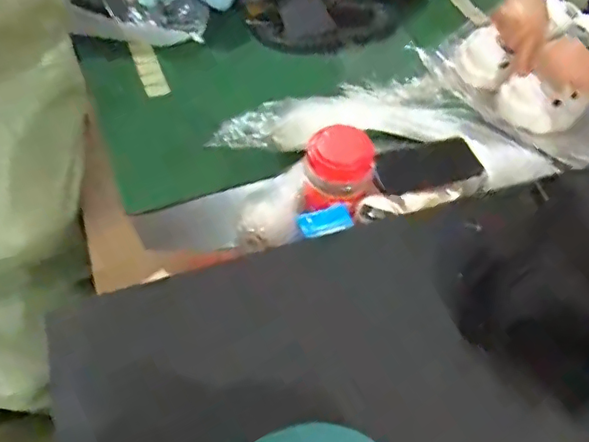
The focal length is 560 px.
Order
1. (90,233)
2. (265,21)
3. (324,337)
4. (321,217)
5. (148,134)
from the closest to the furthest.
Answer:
(321,217)
(324,337)
(90,233)
(148,134)
(265,21)

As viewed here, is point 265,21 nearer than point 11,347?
No

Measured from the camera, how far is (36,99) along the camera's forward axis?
0.896 meters

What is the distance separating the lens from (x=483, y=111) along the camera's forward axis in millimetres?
925

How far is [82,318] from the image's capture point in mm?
811

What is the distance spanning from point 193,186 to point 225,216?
91 millimetres

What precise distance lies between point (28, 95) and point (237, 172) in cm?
34.7

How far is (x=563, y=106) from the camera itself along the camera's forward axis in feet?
3.010

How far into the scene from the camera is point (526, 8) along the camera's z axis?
925 mm

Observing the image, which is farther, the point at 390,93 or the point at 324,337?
the point at 390,93

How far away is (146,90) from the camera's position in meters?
0.979

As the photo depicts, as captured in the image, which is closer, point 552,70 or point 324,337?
point 324,337

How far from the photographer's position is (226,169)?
854 millimetres

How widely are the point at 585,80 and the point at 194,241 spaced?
2.237 ft

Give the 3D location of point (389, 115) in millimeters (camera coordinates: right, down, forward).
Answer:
(162, -180, 945)

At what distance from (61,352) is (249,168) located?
0.382 meters

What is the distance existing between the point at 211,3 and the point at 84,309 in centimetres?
59.6

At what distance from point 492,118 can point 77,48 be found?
695 millimetres

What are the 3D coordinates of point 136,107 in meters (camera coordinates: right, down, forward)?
(-0.271, -0.195, 0.979)

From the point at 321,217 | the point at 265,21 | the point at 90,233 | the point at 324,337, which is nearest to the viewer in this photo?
the point at 321,217

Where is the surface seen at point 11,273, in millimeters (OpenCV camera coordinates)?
(-369, 69, 754)

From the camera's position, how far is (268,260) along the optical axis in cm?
76.3

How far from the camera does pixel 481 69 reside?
99.3 cm
